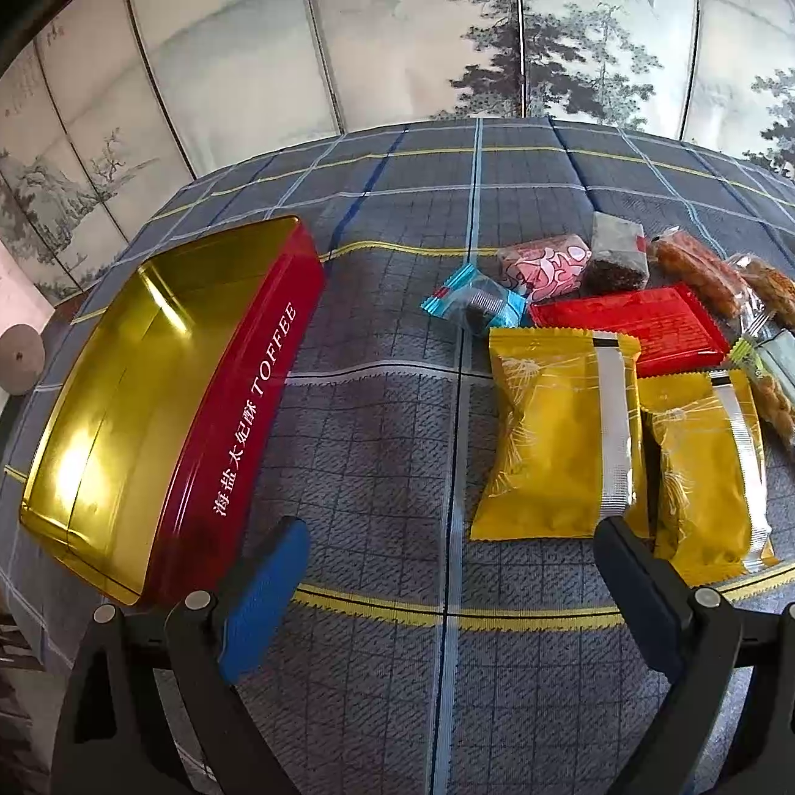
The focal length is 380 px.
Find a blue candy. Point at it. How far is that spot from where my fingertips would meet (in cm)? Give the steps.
Where the fingertips would meet: at (451, 513), depth ~ 13.1 cm
Blue candy: at (476, 303), depth ~ 17.7 cm
Forward = object depth - fingertip depth = 17.7 - 13.1 = 4.6 cm
Right of the fingertips ~ 1.2 cm
Down from the fingertips ~ -8.9 cm
Total distance = sqrt(forward**2 + right**2 + down**2) = sqrt(4.6**2 + 1.2**2 + (-8.9)**2) = 10.1 cm
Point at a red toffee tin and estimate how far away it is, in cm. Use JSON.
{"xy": [167, 404], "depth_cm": 20.1}
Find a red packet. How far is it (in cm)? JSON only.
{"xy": [628, 328], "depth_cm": 17.7}
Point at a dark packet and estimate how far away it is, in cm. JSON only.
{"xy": [617, 254], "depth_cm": 19.1}
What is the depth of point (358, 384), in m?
0.186
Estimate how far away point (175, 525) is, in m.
0.111
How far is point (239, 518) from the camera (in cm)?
15.1
